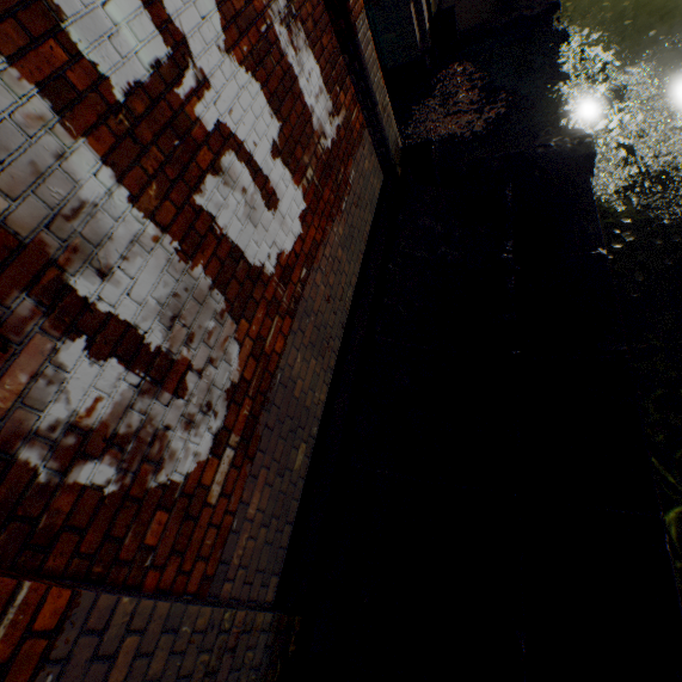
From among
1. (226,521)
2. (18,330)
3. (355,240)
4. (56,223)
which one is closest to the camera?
(18,330)

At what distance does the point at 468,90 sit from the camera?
274 inches

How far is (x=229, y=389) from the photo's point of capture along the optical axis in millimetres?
2182

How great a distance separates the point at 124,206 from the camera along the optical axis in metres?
1.65

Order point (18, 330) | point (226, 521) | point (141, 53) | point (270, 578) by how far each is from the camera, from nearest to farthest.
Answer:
point (18, 330) < point (141, 53) < point (226, 521) < point (270, 578)

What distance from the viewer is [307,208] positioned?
3.07m

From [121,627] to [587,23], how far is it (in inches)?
903

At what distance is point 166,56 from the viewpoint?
1889 mm

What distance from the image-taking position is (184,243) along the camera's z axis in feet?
6.36

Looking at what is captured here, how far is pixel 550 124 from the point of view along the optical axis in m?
5.40

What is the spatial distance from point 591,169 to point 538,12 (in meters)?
4.59

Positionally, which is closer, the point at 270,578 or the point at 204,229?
the point at 204,229

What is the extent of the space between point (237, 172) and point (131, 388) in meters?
1.42

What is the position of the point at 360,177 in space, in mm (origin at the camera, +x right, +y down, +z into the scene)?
(203, -1760, 4126)

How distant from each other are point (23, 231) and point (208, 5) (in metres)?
1.76

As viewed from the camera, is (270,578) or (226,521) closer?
(226,521)

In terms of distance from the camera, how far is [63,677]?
1175 mm

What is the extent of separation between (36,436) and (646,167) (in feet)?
47.4

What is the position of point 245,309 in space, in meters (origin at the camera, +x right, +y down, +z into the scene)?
(-0.58, -0.19, 2.34)

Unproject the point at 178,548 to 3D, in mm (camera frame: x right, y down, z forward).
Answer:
(-775, 991, 1821)

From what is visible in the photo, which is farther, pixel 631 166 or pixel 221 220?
pixel 631 166

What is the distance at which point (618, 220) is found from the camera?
10.0 m

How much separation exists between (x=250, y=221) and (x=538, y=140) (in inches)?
186
